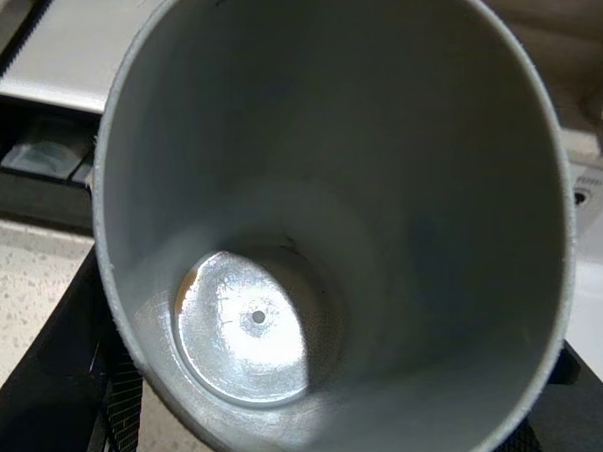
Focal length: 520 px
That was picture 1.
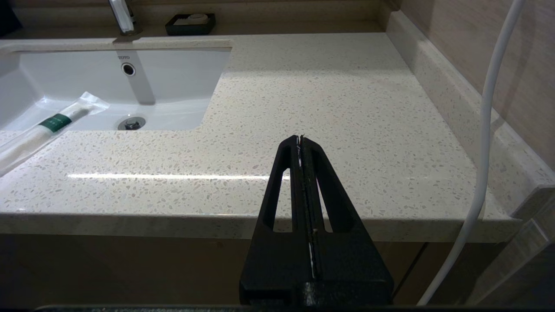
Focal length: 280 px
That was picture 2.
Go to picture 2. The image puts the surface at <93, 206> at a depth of 25.8 centimeters.
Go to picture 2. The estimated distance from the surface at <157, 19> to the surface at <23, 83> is 32.0 centimeters.
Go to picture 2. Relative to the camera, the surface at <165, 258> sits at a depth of 32.0 centimeters.
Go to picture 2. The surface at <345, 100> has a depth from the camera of 36.9 centimeters.
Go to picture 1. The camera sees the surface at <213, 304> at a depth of 12.6 centimeters.
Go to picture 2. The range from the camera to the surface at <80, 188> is 27.6 centimeters.
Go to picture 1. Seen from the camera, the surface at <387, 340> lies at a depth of 10.5 centimeters.
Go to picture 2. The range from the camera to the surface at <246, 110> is 36.5 centimeters.
